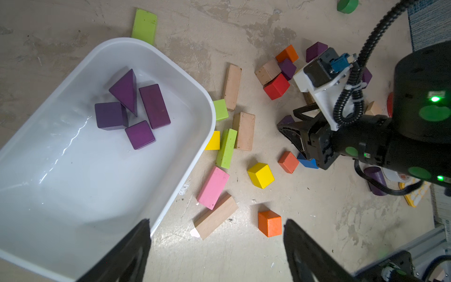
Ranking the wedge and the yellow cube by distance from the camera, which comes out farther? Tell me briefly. I think the yellow cube.
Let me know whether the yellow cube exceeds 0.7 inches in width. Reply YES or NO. YES
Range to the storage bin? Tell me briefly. The depth is 8 inches.
